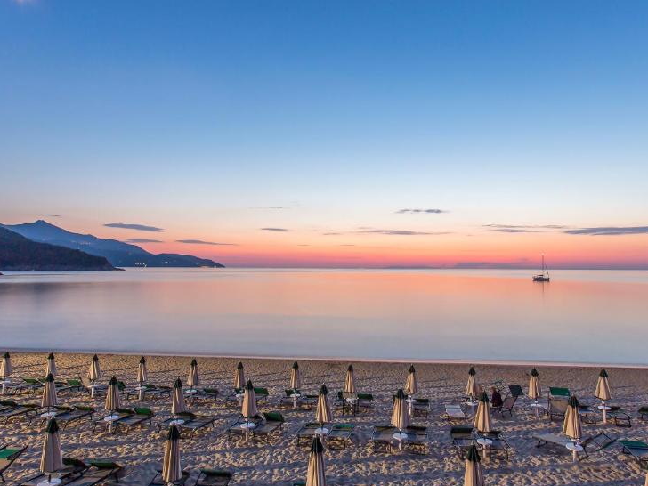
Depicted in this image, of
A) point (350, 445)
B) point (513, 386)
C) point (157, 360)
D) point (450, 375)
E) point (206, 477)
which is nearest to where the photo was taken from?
point (206, 477)

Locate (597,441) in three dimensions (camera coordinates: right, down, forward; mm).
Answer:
(6978, 5092, 10478)

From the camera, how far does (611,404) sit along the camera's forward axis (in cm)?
1371

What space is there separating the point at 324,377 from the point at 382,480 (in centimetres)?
946

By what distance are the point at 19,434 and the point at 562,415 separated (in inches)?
589

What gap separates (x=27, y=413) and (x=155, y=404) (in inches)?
133

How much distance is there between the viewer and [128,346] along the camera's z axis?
31.9 meters

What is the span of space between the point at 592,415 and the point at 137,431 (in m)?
12.9

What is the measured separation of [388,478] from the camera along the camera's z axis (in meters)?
8.89

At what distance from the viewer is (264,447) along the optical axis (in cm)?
1065

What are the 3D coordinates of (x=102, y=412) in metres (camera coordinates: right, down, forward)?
(-6.45, 5.04, 13.17)

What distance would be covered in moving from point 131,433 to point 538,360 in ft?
79.5

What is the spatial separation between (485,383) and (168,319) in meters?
40.3

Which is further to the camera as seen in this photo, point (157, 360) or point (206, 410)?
point (157, 360)

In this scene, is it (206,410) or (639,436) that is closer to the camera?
(639,436)

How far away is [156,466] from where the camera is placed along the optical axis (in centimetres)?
960

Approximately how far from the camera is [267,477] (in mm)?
9042

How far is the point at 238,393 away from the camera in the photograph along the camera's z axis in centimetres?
1473

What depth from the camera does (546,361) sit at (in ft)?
84.5

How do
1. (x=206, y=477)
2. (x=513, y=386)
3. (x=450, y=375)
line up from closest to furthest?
(x=206, y=477) → (x=513, y=386) → (x=450, y=375)

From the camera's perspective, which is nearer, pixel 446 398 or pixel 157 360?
pixel 446 398

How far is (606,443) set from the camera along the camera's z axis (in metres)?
9.92

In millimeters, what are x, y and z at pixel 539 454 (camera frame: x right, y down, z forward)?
(5127, 5037, 9838)
